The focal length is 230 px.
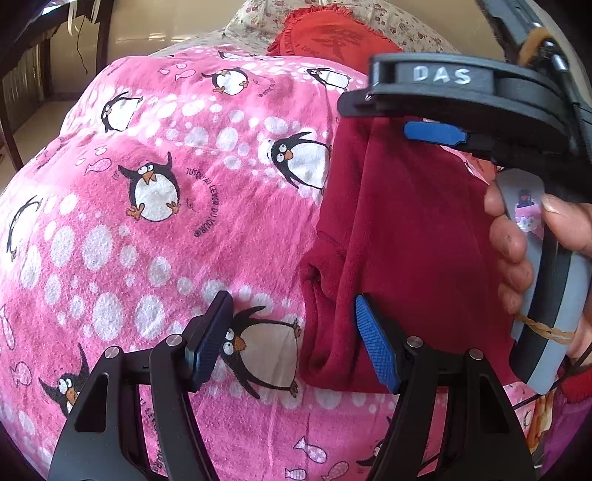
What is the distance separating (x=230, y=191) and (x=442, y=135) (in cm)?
16.7

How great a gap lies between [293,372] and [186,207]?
0.115m

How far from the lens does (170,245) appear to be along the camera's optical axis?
0.367ft

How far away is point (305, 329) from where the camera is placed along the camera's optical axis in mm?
128

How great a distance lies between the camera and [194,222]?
0.406 ft

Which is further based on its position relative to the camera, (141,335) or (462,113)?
(141,335)

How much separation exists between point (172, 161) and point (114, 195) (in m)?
0.048

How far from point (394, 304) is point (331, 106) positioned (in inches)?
7.23

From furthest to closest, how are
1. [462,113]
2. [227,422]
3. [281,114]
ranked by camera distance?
1. [281,114]
2. [227,422]
3. [462,113]

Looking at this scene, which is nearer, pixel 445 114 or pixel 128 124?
pixel 445 114

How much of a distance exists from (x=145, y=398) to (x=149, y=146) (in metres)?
0.161

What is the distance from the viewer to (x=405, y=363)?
0.216ft

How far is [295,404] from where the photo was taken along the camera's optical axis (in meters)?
0.105

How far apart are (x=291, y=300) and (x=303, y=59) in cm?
29.8

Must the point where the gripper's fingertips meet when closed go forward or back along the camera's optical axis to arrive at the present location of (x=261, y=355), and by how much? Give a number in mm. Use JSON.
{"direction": "back", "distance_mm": 19}

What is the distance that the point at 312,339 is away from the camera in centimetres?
12.3

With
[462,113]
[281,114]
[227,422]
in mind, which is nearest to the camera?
[462,113]

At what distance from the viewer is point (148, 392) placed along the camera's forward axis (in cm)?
7.7

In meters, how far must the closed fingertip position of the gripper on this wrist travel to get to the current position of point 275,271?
0.021

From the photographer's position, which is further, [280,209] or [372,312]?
[280,209]

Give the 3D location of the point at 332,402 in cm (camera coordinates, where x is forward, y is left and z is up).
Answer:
(11.3, -2.4, -9.7)

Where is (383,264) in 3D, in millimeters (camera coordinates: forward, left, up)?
(127, -53, -13)

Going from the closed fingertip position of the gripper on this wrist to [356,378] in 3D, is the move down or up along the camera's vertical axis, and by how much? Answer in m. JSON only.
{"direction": "down", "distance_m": 0.041}

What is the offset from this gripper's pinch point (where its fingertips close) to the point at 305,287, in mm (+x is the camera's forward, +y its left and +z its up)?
(7, -8, 7)

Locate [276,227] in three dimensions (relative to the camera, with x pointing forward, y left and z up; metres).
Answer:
(0.148, 0.011, 0.009)

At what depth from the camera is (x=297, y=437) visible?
0.310ft

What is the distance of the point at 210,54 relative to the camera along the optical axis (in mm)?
273
